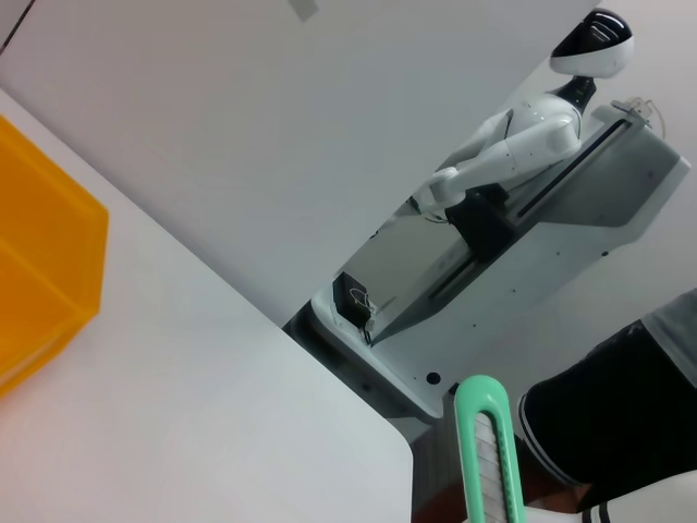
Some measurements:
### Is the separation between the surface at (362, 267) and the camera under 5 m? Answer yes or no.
Yes.

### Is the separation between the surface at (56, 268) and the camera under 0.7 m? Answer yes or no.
Yes.

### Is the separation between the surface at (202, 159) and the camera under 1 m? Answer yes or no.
Yes.

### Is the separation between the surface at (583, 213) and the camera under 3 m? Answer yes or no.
Yes.

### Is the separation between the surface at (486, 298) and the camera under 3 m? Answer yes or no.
Yes.

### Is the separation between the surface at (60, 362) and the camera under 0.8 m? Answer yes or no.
Yes.

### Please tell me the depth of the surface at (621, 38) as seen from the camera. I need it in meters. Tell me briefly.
It's roughly 1.77 m from the lens.

